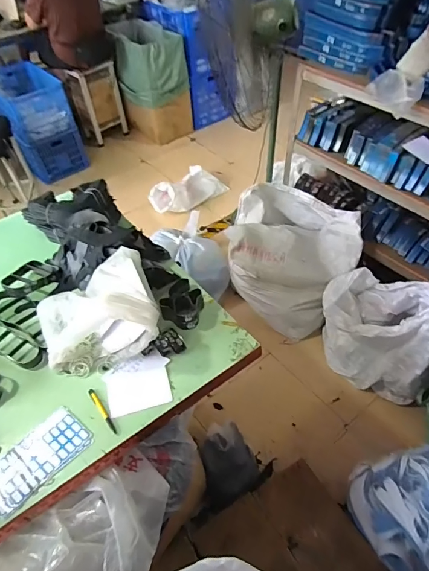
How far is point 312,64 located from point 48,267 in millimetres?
1242

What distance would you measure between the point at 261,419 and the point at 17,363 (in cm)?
102.7

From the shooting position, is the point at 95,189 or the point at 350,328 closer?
the point at 95,189

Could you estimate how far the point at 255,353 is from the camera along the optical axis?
954 mm

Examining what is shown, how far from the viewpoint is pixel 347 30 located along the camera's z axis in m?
1.385

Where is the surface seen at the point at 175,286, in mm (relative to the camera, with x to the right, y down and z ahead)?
(-116, 8, 1086)

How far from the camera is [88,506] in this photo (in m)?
0.732

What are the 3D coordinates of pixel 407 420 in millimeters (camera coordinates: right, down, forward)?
(856, 599, 1495)

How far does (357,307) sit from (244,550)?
1.094 m

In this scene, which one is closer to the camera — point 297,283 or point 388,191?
point 388,191

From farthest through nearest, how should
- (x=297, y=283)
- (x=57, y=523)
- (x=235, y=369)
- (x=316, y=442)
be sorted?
(x=297, y=283)
(x=316, y=442)
(x=235, y=369)
(x=57, y=523)

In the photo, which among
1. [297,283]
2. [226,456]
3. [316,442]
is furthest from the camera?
[297,283]

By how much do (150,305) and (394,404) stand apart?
4.200 ft

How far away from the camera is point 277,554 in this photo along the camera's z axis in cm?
107.8

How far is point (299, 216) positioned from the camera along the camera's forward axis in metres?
1.776

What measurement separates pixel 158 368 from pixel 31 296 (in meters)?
0.474

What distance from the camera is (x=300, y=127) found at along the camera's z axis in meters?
1.656

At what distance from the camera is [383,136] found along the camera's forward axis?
1.443 m

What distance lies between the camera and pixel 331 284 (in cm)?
153.8

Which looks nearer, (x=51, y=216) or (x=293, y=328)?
(x=51, y=216)

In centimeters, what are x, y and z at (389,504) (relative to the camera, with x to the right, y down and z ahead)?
(55.8, 69.7, 104.2)

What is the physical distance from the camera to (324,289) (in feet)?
5.215

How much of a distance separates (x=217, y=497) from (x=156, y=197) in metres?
1.905
